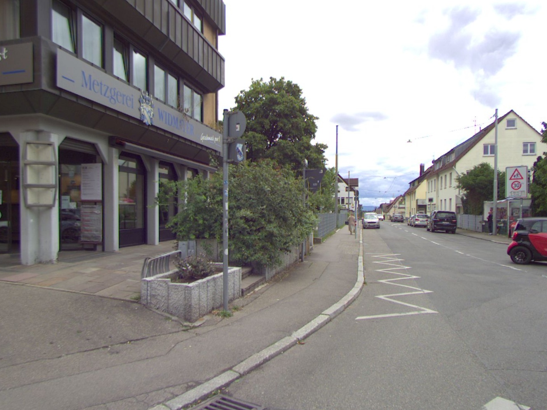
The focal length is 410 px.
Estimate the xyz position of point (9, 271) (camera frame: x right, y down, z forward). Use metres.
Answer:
(-4.49, 1.09, 6.67)

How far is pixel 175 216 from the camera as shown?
997 centimetres

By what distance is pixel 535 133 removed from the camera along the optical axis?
145ft

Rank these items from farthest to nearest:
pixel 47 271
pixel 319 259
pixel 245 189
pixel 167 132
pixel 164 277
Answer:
pixel 319 259
pixel 167 132
pixel 245 189
pixel 47 271
pixel 164 277

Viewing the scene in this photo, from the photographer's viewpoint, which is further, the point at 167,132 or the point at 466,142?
the point at 466,142

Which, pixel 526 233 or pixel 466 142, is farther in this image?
pixel 466 142

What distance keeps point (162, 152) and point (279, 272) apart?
4.54m

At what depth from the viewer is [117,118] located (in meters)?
9.02

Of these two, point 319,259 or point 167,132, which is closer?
point 167,132

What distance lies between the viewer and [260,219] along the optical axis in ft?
29.8

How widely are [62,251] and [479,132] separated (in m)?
50.3

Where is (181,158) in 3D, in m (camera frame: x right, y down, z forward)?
(-2.81, -1.37, 12.31)

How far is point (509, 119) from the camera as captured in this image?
44.9 meters

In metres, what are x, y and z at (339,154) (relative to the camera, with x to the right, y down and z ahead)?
(6.62, -4.94, 42.34)

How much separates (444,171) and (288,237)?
4877cm

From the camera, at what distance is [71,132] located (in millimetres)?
8286

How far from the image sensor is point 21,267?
22.6 ft

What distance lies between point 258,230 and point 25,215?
15.5ft

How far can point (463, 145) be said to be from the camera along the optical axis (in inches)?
1956

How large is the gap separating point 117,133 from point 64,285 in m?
4.60

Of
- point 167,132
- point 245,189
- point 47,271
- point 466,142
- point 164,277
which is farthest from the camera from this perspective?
point 466,142

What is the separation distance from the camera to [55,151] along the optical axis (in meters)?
9.34

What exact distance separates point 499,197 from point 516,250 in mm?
19396
